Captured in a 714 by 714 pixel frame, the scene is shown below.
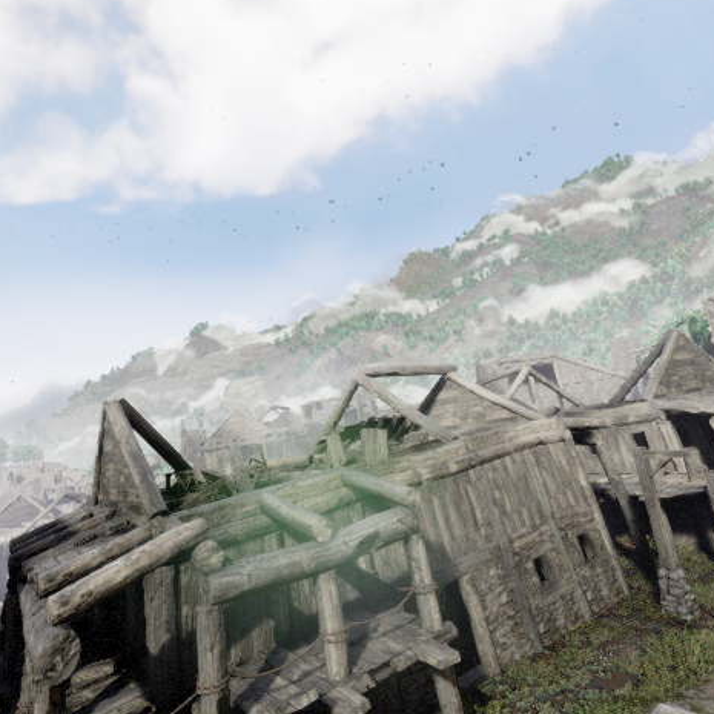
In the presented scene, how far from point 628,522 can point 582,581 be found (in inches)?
153

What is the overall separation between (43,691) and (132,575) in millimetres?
1683

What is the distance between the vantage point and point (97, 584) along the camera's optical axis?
7.52 m

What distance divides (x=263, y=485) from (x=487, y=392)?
34.4 ft

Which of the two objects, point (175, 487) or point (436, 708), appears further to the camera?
point (175, 487)

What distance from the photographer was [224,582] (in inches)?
331

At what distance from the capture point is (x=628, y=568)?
20.4 meters

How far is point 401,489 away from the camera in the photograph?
11119 millimetres

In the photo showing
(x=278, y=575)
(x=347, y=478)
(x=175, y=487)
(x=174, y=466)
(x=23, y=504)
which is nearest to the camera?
(x=278, y=575)

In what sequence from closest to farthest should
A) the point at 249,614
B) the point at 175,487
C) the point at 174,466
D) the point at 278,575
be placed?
the point at 278,575, the point at 249,614, the point at 175,487, the point at 174,466

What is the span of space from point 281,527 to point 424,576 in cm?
323

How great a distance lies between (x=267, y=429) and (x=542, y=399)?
30.4 metres

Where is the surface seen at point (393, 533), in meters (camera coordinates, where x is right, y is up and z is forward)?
(0.68, -3.55, 10.48)

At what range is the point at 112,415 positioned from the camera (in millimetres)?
13562

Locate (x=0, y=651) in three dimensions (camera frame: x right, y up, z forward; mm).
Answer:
(-10047, -8248, 13839)

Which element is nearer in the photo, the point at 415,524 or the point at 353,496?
the point at 415,524

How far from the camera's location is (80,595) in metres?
7.36

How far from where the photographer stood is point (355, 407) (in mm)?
80626

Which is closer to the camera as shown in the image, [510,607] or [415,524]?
[415,524]

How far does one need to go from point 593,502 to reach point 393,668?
11.3m

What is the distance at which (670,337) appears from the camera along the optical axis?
83.9 feet

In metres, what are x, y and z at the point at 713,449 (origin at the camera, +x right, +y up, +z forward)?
(15.77, -4.01, 23.97)

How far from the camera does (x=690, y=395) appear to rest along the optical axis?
24.4 metres
